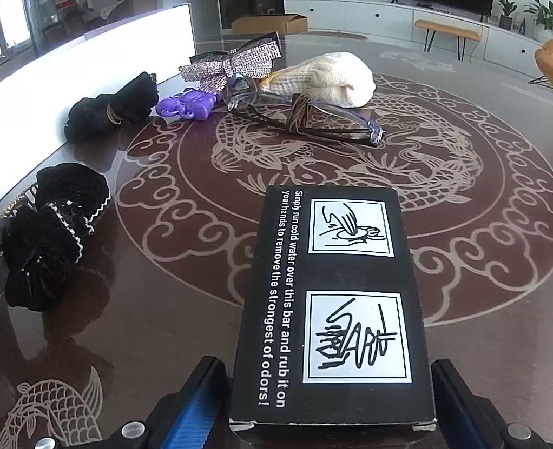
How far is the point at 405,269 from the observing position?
0.105m

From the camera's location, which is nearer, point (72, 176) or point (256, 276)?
point (256, 276)

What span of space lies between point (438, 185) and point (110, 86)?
366 mm

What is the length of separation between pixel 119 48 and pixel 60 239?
29.3 centimetres

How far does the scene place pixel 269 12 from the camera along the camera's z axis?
293.2 centimetres

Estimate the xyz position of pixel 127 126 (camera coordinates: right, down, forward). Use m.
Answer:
(-0.159, -0.107, 0.319)

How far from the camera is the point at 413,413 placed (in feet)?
0.234

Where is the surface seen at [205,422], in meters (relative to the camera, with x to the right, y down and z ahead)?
(-0.024, 0.059, 0.088)

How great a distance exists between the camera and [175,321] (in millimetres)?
142

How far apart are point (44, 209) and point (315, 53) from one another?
424 millimetres

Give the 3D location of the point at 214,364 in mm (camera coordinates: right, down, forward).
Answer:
(-22, 46, 102)

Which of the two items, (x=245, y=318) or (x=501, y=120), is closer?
(x=245, y=318)

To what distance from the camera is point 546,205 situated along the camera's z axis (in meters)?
0.177

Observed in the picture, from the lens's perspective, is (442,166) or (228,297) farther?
(442,166)

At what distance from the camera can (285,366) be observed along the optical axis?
0.282 ft

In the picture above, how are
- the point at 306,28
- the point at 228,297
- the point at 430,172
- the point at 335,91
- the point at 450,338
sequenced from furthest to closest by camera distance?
the point at 306,28
the point at 335,91
the point at 430,172
the point at 228,297
the point at 450,338

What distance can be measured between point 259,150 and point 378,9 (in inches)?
112.48

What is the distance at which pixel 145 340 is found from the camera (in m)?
0.136

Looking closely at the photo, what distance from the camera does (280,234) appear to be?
122 millimetres

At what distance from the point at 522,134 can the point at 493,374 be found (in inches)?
10.31

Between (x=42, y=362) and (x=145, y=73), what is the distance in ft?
0.907

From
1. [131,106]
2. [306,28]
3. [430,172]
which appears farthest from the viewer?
[306,28]

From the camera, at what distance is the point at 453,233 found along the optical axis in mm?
164
